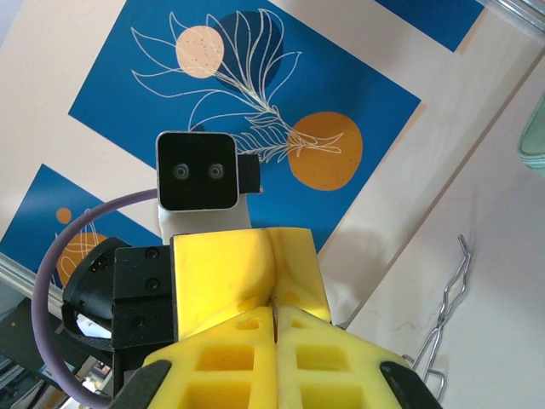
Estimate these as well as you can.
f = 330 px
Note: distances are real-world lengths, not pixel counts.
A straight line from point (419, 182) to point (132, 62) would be 65 centimetres long.
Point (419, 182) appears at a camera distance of 70 centimetres.
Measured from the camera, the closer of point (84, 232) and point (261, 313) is point (261, 313).
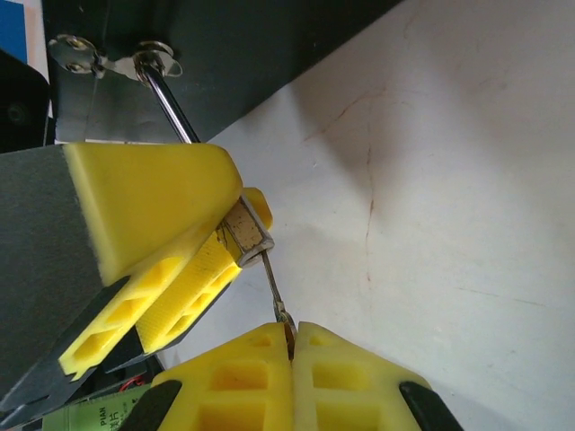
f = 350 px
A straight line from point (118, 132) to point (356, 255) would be 14 centimetres long.
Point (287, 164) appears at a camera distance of 15 centimetres.
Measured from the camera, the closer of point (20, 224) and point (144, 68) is point (20, 224).
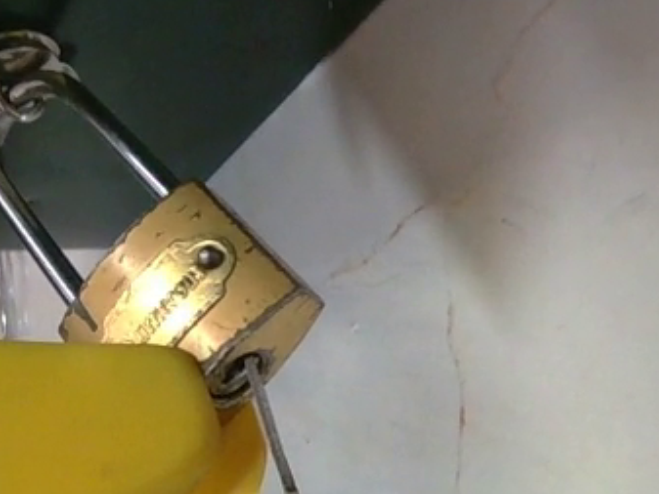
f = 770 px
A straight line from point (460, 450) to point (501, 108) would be 5 centimetres long.
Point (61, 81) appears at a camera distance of 13 centimetres.
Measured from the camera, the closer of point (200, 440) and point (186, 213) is point (200, 440).
